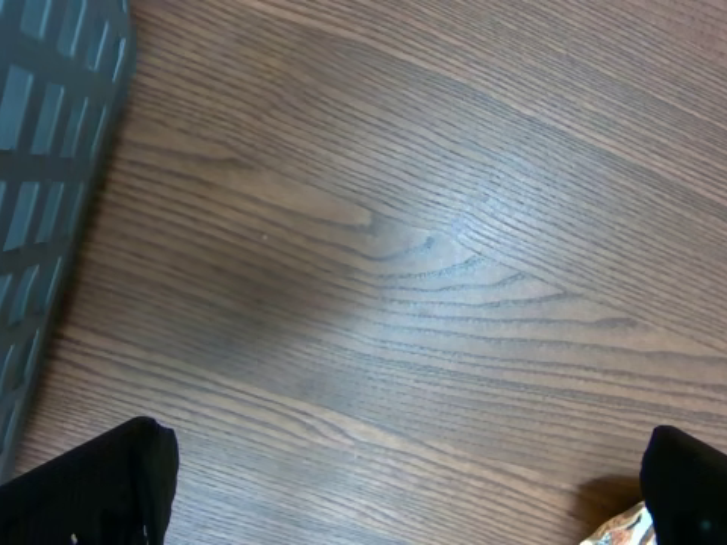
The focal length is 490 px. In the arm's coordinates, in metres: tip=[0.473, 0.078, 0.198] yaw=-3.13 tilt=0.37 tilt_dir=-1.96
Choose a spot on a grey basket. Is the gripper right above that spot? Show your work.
Grey basket: pixel (24, 59)
Where the gripper would land: (352, 291)
Gap right in the image ~ -0.105 m
Gap up in the image ~ 0.091 m
Image right, in the arm's axes = (cos(yaw), sin(yaw)) = (cos(-3.13), sin(-3.13)) = (-1.000, -0.012)
Image up, in the arm's axes = (-sin(yaw), cos(yaw)) = (0.012, -1.000)
Move = gap right * image right + gap up * image up = -0.105 * (-1.000, -0.012) + 0.091 * (0.012, -1.000) = (0.106, -0.090) m
New position = tip + move = (0.473, 0.078) + (0.106, -0.090) = (0.579, -0.012) m
Distance to move = sqrt(0.106**2 + (-0.090)**2) = 0.139 m
Lined up (within 0.02 m)? 0.139 >= 0.02, so no
